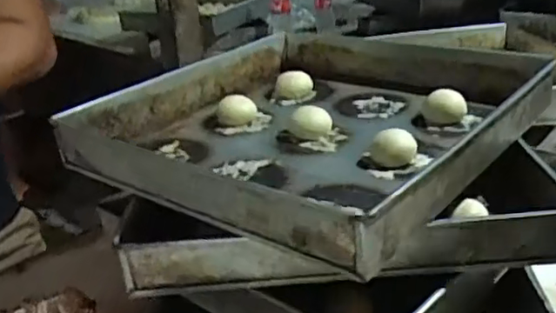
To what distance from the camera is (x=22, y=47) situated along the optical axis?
33.56 inches

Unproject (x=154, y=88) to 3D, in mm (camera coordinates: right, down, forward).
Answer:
(-156, -86, 757)

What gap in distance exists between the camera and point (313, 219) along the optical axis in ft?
1.399

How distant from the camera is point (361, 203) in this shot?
0.535 m

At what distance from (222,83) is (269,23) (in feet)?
5.101

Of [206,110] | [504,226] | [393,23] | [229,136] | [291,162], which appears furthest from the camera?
[393,23]

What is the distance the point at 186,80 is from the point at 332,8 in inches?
60.94

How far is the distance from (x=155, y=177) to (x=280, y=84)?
329mm

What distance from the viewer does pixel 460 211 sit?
58.4 centimetres

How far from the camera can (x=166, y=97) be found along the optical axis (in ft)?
2.536

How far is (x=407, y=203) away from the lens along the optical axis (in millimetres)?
446

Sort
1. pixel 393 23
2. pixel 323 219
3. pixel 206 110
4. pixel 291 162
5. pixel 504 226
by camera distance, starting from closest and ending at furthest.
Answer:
1. pixel 323 219
2. pixel 504 226
3. pixel 291 162
4. pixel 206 110
5. pixel 393 23

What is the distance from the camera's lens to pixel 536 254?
1.693 ft

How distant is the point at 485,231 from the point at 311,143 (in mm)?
227

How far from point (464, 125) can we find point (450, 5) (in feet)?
4.389

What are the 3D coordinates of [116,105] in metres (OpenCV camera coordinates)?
(-0.192, -0.060, 0.710)

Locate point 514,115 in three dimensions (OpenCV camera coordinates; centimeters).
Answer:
(24.0, -4.2, 60.6)

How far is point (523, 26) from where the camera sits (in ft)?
4.875

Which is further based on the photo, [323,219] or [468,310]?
[468,310]

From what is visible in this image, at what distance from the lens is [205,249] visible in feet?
1.686

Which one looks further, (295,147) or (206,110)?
(206,110)
